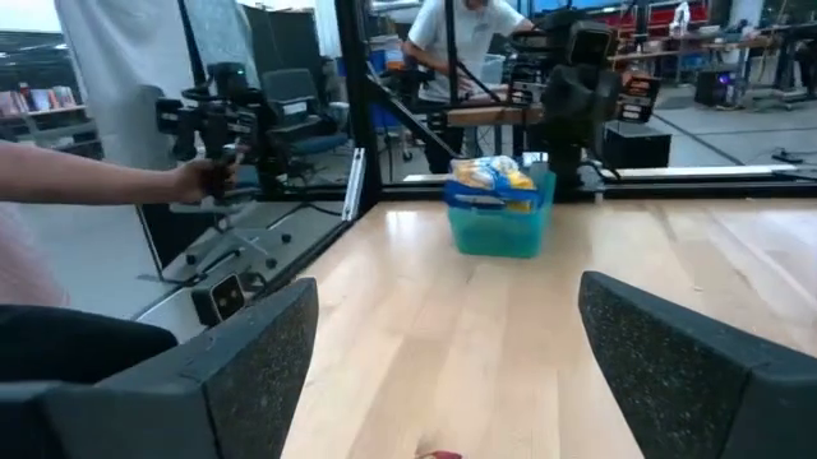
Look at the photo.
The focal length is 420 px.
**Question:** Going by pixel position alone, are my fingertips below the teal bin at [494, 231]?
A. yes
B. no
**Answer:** A. yes

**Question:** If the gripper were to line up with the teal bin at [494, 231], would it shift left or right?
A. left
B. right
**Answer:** B. right

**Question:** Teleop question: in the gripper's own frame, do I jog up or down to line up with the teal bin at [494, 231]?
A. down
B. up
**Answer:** A. down

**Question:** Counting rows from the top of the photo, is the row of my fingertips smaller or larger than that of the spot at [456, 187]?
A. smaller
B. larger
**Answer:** B. larger

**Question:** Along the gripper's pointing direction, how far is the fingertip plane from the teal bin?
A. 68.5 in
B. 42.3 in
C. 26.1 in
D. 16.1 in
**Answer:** D. 16.1 in

